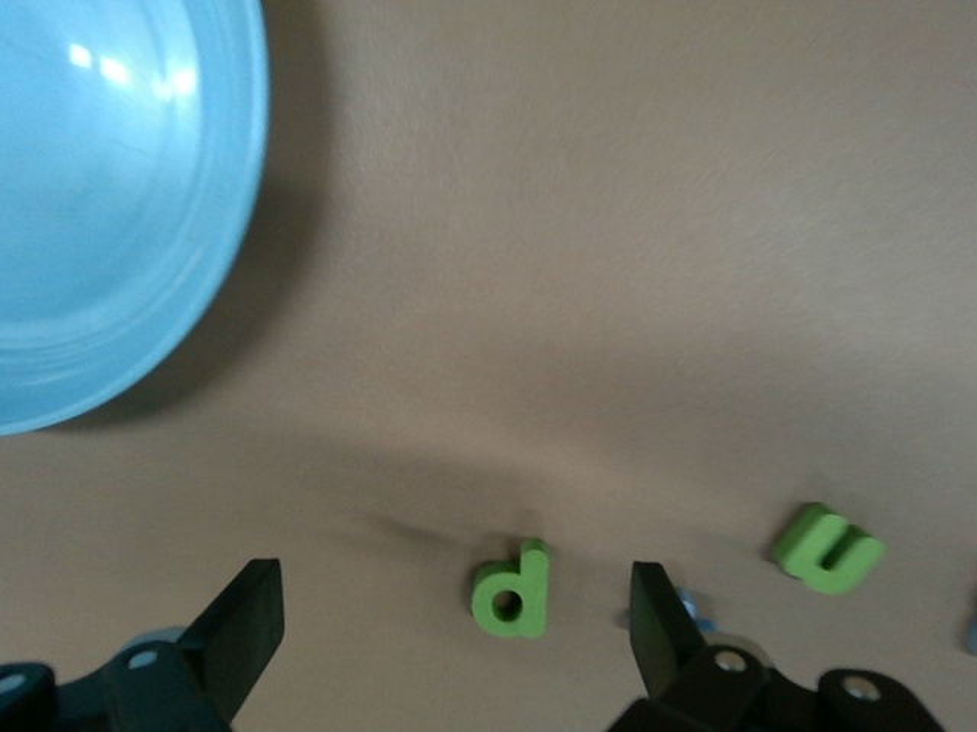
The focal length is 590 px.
Lining my fingers up with the green letter at (x=516, y=583) takes a sideways move of 0.7 inches right.
From the viewpoint of this photo, the green letter at (x=516, y=583) is 7.5 inches away.
Aligning the fingers with the blue plate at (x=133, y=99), as seen in the wrist camera, takes a vertical move of 5.4 inches up.
Measured along the approach axis, the fingertips are short of the blue plate by 0.5 inches.
In this image, the blue plate sits on the gripper's left.
